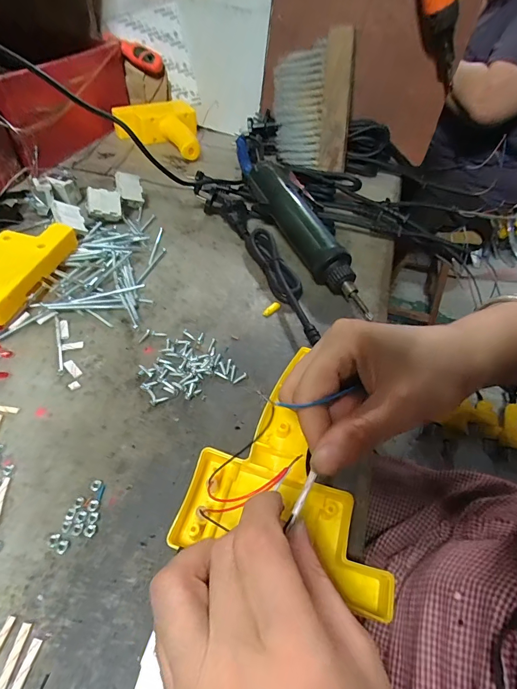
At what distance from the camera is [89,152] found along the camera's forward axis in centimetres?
58.4

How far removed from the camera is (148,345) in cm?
33.6

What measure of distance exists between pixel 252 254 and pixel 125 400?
0.710 feet

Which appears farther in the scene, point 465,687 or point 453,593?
point 453,593

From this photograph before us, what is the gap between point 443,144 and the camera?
0.900 metres

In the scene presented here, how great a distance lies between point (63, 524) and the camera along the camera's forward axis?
0.233m

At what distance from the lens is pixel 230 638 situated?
0.127 meters

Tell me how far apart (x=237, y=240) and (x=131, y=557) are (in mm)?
346

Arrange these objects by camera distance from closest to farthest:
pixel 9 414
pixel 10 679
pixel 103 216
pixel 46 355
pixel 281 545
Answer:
pixel 281 545 → pixel 10 679 → pixel 9 414 → pixel 46 355 → pixel 103 216

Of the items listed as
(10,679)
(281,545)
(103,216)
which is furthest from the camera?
(103,216)

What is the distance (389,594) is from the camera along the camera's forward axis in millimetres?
206

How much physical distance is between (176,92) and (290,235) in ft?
1.421

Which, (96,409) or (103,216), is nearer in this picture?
(96,409)

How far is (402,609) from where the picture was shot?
0.340 metres

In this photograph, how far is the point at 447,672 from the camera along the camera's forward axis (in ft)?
0.925

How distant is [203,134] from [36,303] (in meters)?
0.482

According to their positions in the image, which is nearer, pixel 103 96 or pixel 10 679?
pixel 10 679

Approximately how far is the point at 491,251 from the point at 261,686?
7.481 ft

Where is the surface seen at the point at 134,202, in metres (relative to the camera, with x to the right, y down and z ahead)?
(-0.155, -0.177, 0.470)

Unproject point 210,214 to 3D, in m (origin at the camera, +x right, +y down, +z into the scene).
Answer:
(-0.062, -0.168, 0.487)

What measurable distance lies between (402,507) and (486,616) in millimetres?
159

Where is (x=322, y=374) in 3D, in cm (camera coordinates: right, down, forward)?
(3.4, 1.6, 19.7)

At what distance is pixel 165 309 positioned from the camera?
1.205ft
